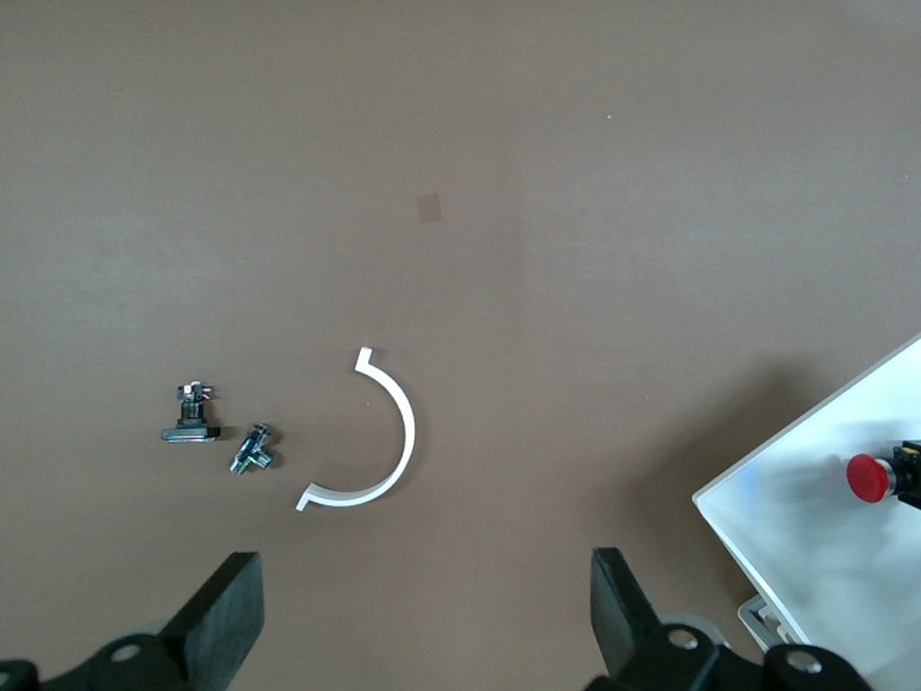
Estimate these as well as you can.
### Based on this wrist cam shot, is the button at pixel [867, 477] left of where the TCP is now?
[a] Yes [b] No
b

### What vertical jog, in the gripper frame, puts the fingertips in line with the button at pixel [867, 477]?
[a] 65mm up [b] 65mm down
b

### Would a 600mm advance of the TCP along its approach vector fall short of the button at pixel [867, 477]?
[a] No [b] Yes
a

